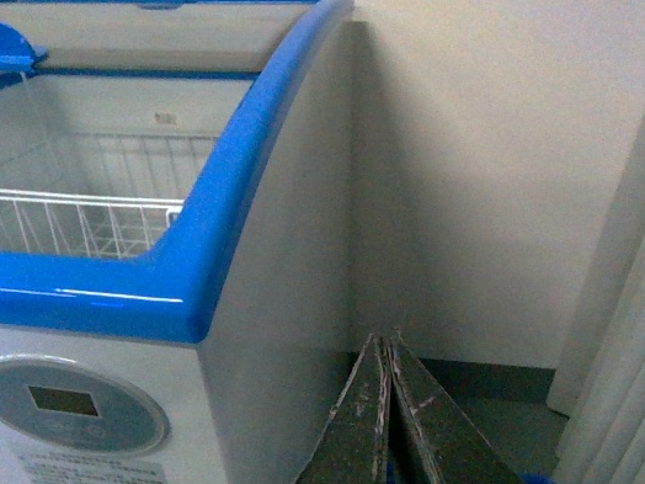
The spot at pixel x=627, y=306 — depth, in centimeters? About 63.1 centimetres.
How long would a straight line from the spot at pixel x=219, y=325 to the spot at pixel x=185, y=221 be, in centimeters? About 5.6 centimetres.
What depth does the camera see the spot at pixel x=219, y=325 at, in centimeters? About 24.9 centimetres.
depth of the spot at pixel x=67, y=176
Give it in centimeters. About 79.0 centimetres.
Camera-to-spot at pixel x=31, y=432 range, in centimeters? About 28.6 centimetres.
